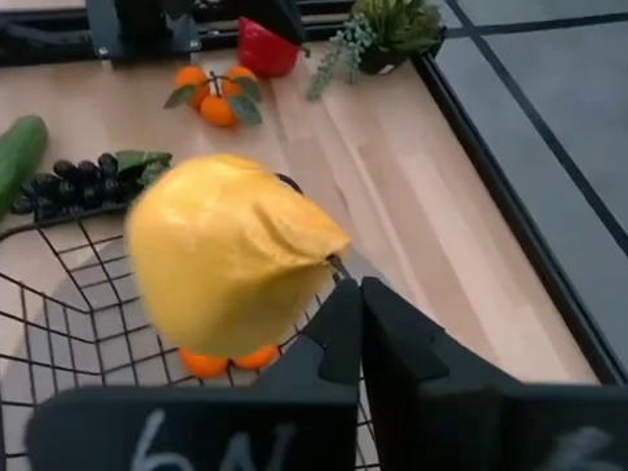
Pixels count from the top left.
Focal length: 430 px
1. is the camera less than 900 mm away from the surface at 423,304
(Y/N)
Y
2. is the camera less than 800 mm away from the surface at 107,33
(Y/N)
Y
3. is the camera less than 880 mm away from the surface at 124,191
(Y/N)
Y
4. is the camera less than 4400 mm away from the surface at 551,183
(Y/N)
Y
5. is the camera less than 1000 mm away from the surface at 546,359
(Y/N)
Y
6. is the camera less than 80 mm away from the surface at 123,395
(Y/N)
Y
